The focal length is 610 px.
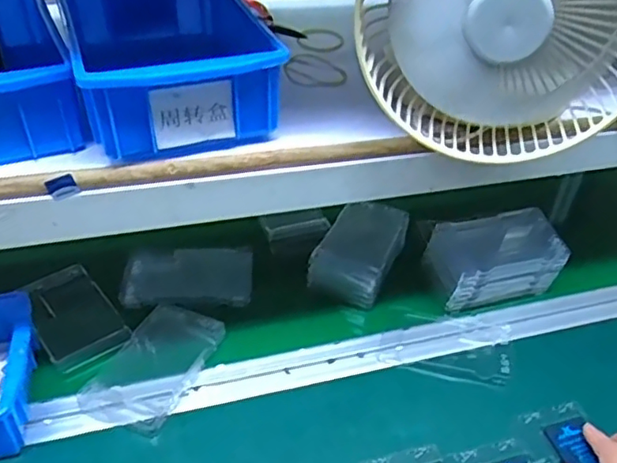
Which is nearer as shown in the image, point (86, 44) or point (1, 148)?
point (1, 148)

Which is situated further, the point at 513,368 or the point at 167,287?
the point at 167,287

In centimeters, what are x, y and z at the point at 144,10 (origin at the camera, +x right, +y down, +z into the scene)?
(-13.9, -18.8, 54.5)

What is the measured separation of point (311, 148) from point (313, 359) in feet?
0.756

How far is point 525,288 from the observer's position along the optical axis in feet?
2.085

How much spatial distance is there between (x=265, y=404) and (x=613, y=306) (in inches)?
15.43

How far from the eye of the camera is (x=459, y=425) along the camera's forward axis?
1.728 ft

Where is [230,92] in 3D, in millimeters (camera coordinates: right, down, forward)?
(-51, -92, 416)

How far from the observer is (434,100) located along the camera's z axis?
435 mm

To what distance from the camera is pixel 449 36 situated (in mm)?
401

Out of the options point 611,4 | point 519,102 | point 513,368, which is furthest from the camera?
point 513,368

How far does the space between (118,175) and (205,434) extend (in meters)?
0.231

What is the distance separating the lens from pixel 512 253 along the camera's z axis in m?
0.647

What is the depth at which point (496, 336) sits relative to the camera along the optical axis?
604 mm

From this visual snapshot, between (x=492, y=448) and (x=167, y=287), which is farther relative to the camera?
(x=167, y=287)

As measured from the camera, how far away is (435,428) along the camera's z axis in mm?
527

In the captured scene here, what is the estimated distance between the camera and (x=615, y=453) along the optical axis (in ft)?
1.552

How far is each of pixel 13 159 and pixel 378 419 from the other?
0.351 m

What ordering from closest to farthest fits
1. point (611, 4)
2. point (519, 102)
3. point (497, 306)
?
1. point (611, 4)
2. point (519, 102)
3. point (497, 306)

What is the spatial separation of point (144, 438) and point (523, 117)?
397mm

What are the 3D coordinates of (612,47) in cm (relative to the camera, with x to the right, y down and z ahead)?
(20.9, -12.7, 41.0)

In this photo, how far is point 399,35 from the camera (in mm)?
414

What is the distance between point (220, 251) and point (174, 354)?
12.5cm
